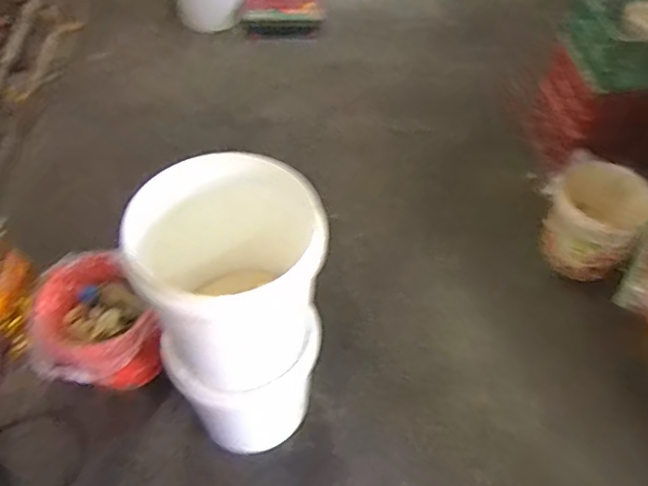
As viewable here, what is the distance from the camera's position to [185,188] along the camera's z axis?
1.03 m

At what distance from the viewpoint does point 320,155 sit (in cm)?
229.6

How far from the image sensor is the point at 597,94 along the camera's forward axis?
184.9 centimetres

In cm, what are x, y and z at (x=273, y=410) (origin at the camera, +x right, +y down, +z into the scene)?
(-10.8, 36.0, 126.2)

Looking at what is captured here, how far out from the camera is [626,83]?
1.80m

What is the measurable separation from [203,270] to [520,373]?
0.94 metres

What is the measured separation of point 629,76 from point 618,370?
91.2cm

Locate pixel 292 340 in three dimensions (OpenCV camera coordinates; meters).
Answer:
(-0.057, 0.181, 1.088)

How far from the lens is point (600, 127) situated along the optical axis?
190.7 centimetres

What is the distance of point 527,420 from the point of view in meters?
1.48

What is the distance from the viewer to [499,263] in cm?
182.6

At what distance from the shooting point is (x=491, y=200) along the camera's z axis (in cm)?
185.6

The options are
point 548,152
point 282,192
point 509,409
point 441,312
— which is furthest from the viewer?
point 548,152

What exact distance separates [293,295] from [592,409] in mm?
1015

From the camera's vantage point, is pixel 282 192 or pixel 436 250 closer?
pixel 282 192

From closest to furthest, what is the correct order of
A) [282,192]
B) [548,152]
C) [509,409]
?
[282,192] < [509,409] < [548,152]

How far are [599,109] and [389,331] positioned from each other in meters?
1.04

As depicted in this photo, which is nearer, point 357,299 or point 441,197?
point 357,299

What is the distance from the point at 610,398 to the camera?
1551 mm

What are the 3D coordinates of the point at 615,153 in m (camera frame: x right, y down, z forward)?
(0.993, -0.306, 1.927)

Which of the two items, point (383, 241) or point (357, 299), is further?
point (383, 241)

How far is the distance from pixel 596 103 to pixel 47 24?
198.2 cm

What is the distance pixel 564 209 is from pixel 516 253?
0.849ft
